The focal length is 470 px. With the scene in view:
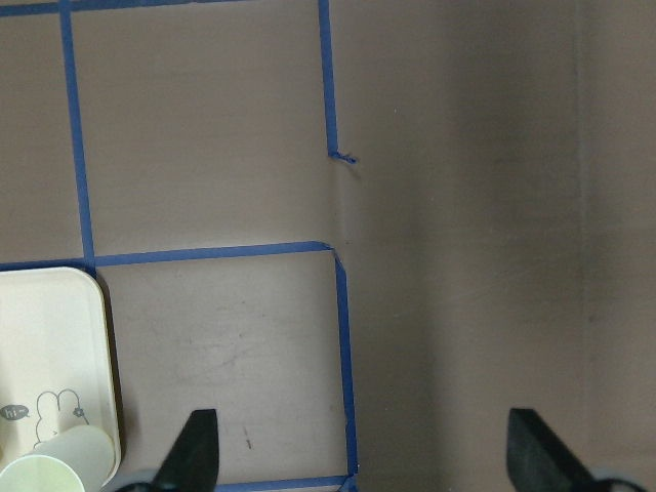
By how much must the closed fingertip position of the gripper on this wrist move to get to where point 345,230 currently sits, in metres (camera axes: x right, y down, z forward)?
(0.001, -0.073, 0.299)

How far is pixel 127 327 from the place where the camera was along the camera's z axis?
1.514 ft

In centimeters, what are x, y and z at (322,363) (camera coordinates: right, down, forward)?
(-1.0, 11.7, 46.8)

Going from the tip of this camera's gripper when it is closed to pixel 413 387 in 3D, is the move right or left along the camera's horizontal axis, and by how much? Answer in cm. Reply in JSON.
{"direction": "right", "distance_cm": 6.9}

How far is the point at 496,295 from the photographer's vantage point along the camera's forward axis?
468 mm

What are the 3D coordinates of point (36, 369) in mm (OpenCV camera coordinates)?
(-289, 121, 461)

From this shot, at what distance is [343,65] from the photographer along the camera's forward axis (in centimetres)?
44.9

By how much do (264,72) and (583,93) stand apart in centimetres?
30.7

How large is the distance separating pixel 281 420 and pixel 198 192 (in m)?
0.239

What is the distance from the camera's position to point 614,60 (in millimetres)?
455

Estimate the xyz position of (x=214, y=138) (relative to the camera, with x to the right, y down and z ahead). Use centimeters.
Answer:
(-11.2, -10.1, 45.1)

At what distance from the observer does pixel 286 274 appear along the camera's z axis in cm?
46.2

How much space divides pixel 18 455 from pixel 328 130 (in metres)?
0.443

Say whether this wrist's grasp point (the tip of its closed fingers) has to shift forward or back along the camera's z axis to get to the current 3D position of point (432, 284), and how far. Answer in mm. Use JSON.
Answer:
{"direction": "forward", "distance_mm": 305}

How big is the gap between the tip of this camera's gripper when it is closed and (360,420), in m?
0.334

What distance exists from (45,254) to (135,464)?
0.225 metres

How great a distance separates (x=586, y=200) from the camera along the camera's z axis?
46.4 centimetres

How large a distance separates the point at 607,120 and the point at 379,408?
0.359 metres

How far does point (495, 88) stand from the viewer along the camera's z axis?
454 mm

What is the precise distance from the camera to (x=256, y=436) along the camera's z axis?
1.548ft

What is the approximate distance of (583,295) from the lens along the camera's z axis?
470 millimetres

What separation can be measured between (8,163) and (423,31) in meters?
0.413
